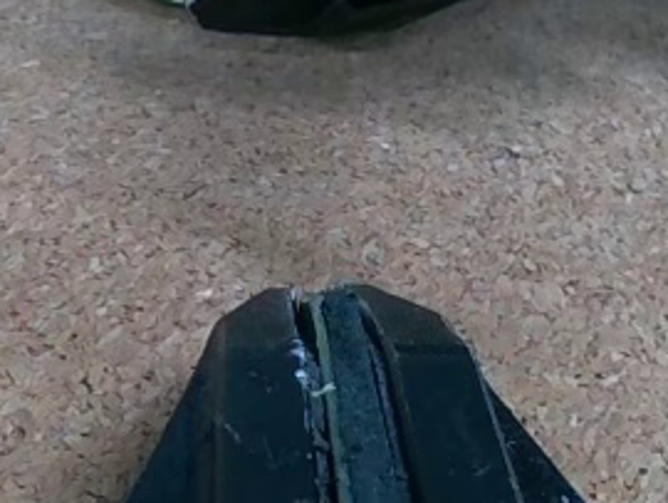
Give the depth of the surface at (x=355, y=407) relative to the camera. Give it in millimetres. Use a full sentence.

The camera is separated from the surface at (x=355, y=407) by 75 mm.

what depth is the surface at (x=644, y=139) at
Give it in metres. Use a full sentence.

The camera sees the surface at (x=644, y=139) at a depth of 0.158 m.

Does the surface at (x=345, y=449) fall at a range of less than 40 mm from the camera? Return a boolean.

false

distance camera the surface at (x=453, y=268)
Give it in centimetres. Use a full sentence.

The surface at (x=453, y=268) is at a depth of 13.2 cm.

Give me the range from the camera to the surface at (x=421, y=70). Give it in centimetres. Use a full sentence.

The surface at (x=421, y=70) has a depth from the camera of 16.6 cm.

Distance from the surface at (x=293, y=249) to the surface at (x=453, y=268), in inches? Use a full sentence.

Measured point to point, the surface at (x=453, y=268) and the surface at (x=293, y=249) are 0.8 in apart.

